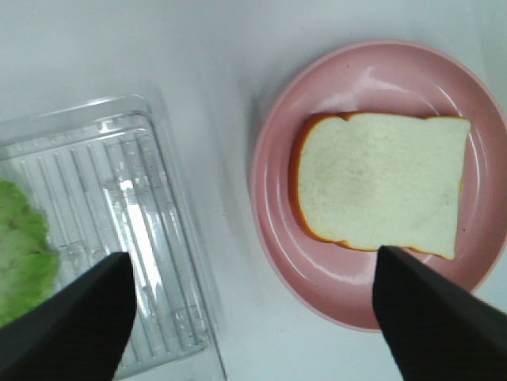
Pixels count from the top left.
In this image, the depth of the bread at (x=375, y=178) is roughly 0.28 m.
The lateral shift required before the jaws line up with the bread at (x=375, y=178) is 0.09 m to the right.
